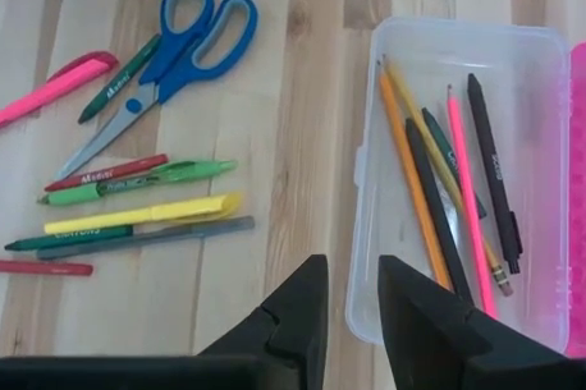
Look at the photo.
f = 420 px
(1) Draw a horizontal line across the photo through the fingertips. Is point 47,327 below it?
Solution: Yes.
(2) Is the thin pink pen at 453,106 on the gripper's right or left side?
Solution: Right, I think.
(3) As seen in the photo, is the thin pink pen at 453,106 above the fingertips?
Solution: Yes.
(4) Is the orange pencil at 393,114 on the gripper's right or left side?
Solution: Right, I think.
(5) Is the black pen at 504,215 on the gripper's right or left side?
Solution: Right, I think.
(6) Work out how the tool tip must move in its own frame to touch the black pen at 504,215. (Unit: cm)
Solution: It's 11.9 cm right, 5.3 cm down and 16.4 cm forward.
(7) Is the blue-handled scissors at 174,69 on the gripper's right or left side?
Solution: Left, I think.
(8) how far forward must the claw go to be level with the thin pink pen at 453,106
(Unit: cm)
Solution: 21.1 cm.
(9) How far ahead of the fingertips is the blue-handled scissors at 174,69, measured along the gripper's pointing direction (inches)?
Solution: That'd be 8.8 in.
